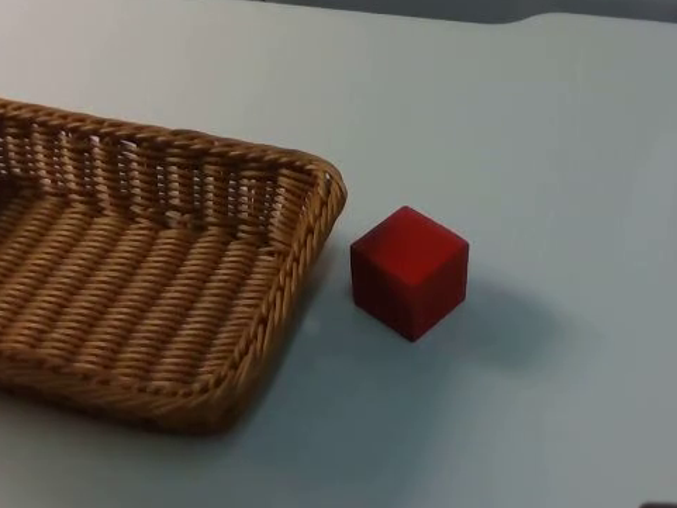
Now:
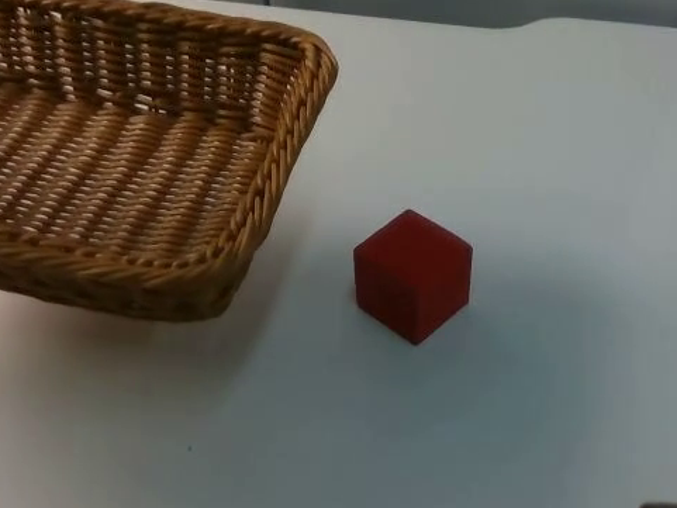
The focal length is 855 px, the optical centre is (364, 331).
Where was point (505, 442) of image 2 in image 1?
[504, 440]
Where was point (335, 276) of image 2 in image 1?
[332, 274]
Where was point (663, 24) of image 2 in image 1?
[659, 20]
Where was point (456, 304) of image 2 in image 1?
[453, 301]
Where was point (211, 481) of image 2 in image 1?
[209, 481]
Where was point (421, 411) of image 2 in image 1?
[419, 409]
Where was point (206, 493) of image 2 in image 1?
[203, 492]
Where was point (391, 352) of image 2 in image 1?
[389, 350]
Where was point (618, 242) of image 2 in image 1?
[615, 239]
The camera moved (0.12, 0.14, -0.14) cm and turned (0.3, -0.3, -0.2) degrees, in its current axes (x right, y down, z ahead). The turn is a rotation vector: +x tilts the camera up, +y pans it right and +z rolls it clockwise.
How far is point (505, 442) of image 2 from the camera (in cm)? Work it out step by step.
In image 1: (504, 440)
Lens distortion: small
Without the rotation = (504, 440) rotated by (-0.3, 0.3, 0.2) degrees = (508, 445)
Shift in x = 508 - 505 = 3 px, too small to triangulate
Depth by eye ~ 46.0 cm
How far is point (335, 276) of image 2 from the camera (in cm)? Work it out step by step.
In image 1: (332, 274)
Lens distortion: small
Without the rotation = (332, 274) rotated by (-0.3, 0.3, 0.2) degrees = (337, 278)
Shift in x = 337 - 335 = 2 px, too small to triangulate
Depth by eye ~ 55.0 cm
